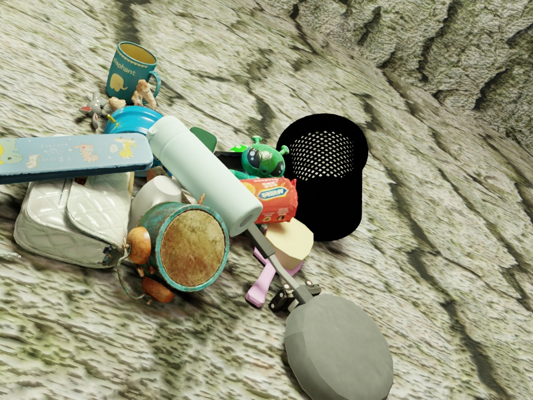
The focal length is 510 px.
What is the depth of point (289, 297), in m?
0.77
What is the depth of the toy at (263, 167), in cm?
93.3
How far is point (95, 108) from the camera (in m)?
0.93
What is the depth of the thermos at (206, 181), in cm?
74.7
